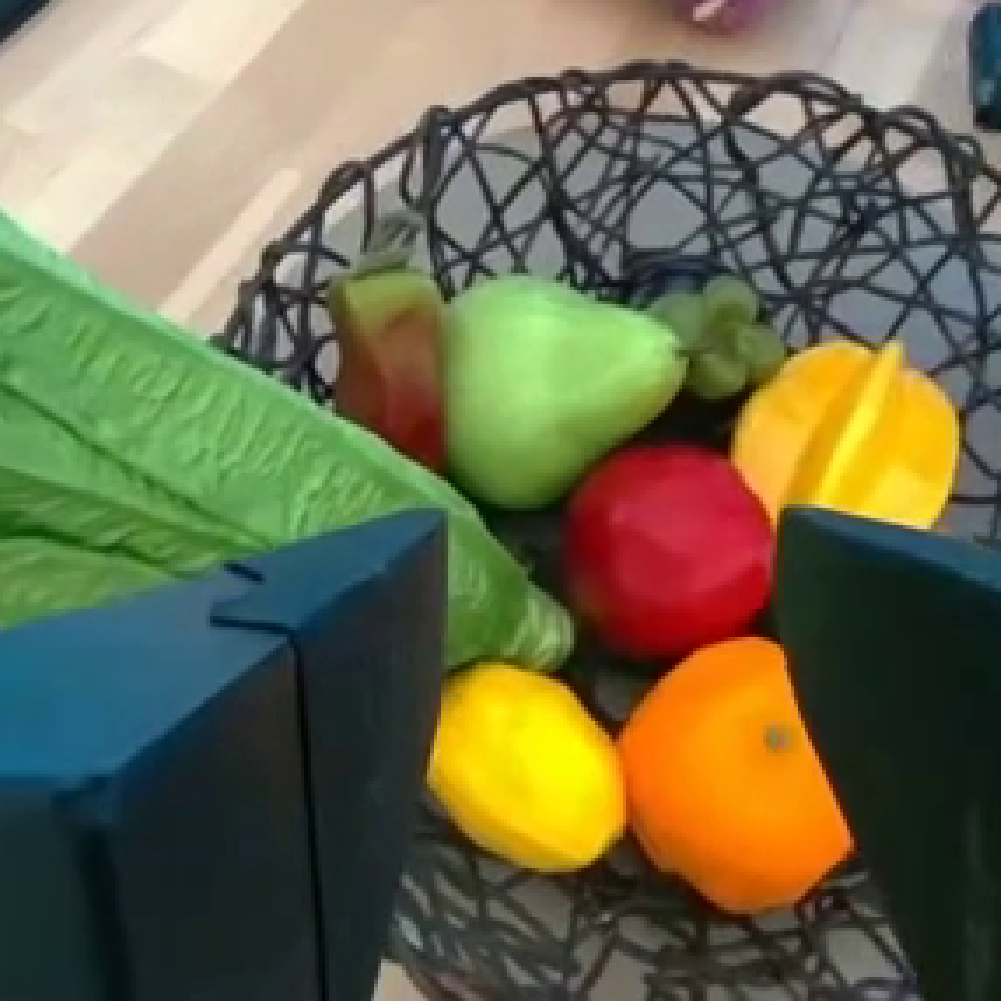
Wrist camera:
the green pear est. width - 7.6 centimeters
